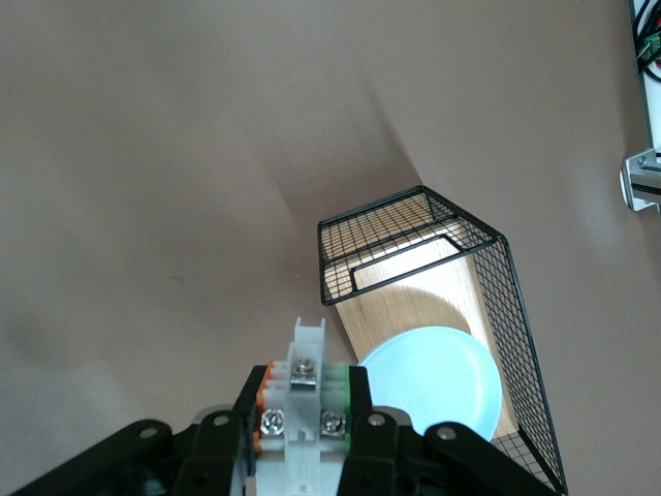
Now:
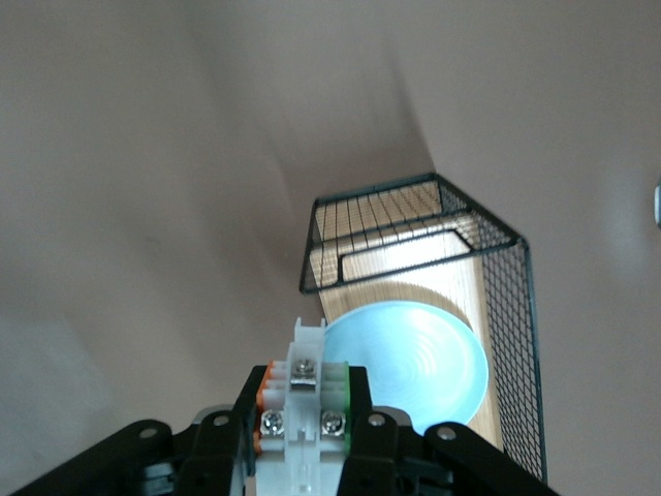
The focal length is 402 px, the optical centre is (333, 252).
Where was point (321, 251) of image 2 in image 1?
[333, 267]
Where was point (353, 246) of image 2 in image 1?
[360, 259]
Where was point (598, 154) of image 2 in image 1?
[563, 150]
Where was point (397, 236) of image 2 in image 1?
[396, 246]
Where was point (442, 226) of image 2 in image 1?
[434, 233]
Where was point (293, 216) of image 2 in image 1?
[301, 240]
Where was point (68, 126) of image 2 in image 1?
[91, 186]
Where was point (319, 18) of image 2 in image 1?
[303, 65]
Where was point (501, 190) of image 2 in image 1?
[483, 193]
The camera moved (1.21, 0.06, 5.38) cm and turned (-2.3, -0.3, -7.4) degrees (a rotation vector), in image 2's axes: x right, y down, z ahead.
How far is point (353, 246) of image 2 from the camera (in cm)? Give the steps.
Match in image 1: (360, 259)
Lens distortion: small
Corrected for the turn = (360, 259) rotated by (2.3, 0.3, 7.4) degrees = (362, 246)
Parallax in x = 362 − 353 = 9 px, too small to triangulate
Depth by eye ≈ 34.4 cm
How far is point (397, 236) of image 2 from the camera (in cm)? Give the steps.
Match in image 1: (396, 246)
Lens distortion: small
Corrected for the turn = (396, 246) rotated by (2.3, 0.3, 7.4) degrees = (400, 238)
Parallax in x = 400 − 397 = 3 px, too small to triangulate
Depth by eye ≈ 33.8 cm
